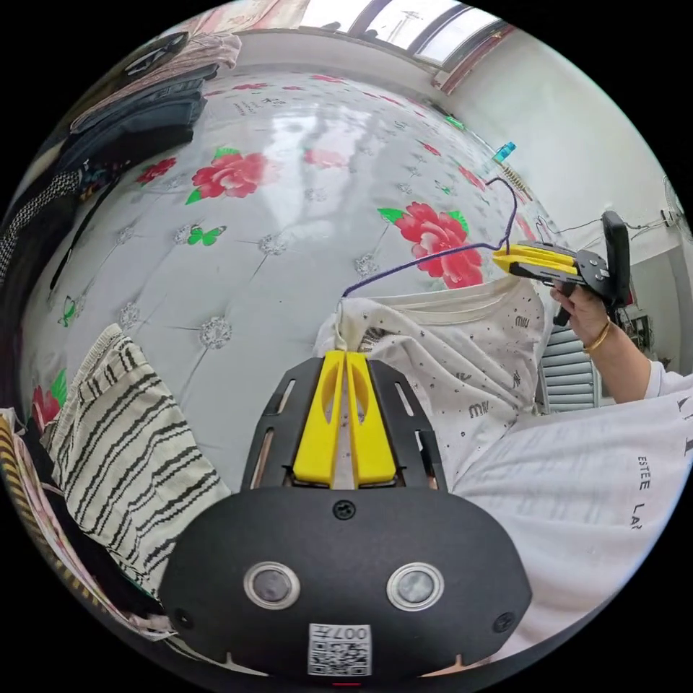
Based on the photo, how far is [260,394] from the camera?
197 mm

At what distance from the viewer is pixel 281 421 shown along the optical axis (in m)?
0.075

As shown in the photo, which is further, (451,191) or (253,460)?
(451,191)

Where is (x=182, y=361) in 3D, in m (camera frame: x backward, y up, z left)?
(-0.173, -0.011, 0.179)

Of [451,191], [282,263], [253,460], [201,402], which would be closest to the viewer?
[253,460]

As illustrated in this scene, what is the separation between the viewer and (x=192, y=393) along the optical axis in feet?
0.563

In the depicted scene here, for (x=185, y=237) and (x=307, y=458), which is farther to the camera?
(x=185, y=237)

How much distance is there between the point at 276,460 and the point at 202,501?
15.4cm

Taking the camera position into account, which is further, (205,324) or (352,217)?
(352,217)

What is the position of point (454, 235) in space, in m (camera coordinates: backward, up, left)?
(-0.352, 0.241, -0.217)

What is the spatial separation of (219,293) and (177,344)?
0.074 metres

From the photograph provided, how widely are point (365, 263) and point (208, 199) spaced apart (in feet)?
0.847

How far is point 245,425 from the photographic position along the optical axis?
18.6 cm

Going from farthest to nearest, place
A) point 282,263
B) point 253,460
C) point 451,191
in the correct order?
point 451,191, point 282,263, point 253,460

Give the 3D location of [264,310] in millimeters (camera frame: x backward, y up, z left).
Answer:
(-212, 46, 96)

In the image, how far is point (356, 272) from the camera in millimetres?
253

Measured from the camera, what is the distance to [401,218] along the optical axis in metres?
0.309

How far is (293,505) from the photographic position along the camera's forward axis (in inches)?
1.79

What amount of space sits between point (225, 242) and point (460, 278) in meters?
0.373

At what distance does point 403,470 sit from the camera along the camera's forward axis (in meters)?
0.061

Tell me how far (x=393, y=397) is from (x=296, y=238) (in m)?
0.243

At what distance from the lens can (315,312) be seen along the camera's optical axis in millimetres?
230

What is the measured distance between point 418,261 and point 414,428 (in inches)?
11.29
